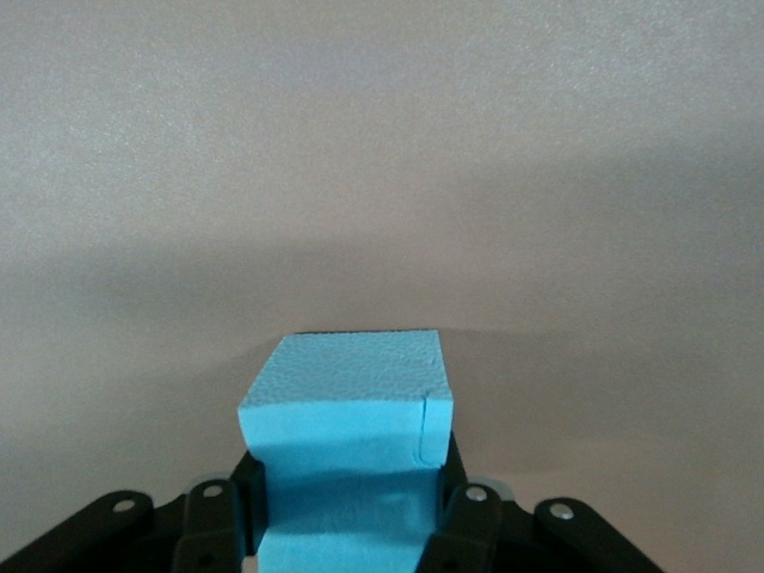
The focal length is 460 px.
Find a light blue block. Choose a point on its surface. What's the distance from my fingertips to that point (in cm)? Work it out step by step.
Where the fingertips would meet: at (356, 466), depth ≈ 16.4 cm
Light blue block: at (346, 411), depth ≈ 12.6 cm
Forward = object depth − fingertip depth = 12.6 − 16.4 = -3.8 cm
Right of the fingertips ≈ 0.0 cm
Down from the fingertips ≈ -3.0 cm
Total distance = √(forward² + right² + down²) = √((-3.8)² + 0.0² + (-3.0)²) = 4.8 cm
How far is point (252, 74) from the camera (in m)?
0.157
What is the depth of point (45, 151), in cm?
16.8
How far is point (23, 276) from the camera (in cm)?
18.3
